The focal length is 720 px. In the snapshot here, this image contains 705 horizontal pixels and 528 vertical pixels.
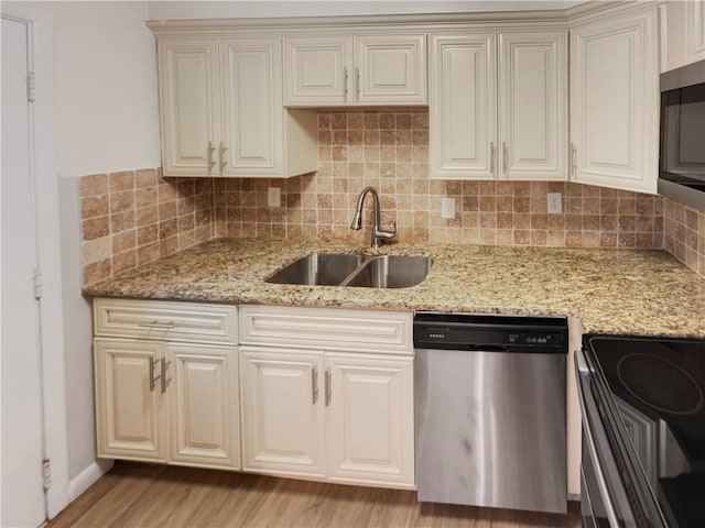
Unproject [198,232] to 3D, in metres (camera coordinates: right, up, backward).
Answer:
(-0.80, 0.16, -3.77)

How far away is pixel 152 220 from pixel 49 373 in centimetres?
91

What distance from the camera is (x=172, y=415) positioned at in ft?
9.60

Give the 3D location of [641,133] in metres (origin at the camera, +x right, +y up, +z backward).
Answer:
(1.07, 0.48, -2.66)

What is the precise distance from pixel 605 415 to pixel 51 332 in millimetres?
2019

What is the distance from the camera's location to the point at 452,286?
109 inches

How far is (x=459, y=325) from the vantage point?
2541 mm

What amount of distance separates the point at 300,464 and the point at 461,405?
0.70 meters

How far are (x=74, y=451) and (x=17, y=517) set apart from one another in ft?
1.15

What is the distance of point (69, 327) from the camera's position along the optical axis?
9.20 ft

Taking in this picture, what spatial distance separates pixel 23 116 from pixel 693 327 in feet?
7.62

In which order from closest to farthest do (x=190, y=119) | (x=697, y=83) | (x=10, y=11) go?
(x=697, y=83)
(x=10, y=11)
(x=190, y=119)

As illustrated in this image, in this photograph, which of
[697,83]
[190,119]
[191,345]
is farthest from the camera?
[190,119]

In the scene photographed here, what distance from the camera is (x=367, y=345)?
2699mm

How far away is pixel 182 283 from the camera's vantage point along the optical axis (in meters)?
2.91

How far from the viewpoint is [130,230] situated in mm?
3164

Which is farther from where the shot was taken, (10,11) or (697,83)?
(10,11)

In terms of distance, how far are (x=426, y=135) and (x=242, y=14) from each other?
1.06 metres

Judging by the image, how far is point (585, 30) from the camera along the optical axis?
2.95 m

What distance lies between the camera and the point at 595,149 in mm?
2947

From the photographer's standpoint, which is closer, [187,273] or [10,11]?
[10,11]

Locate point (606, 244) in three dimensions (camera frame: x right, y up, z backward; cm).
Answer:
(122, 9, -347)

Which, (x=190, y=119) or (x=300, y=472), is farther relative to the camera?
(x=190, y=119)
